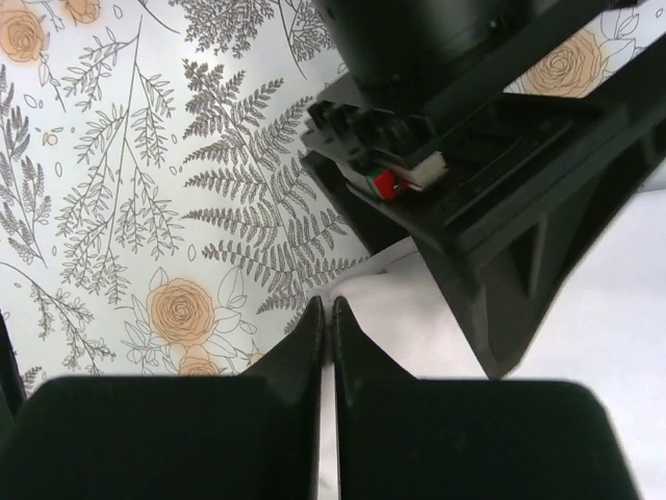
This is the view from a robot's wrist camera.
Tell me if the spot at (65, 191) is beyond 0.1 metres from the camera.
yes
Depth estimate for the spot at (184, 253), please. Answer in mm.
Maybe 229 millimetres.
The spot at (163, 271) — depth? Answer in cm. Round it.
Looks like 23 centimetres.
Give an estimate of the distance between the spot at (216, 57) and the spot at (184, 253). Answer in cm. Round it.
My estimate is 11 centimetres.
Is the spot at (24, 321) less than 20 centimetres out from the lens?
no
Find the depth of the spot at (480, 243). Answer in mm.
The depth is 87 millimetres.
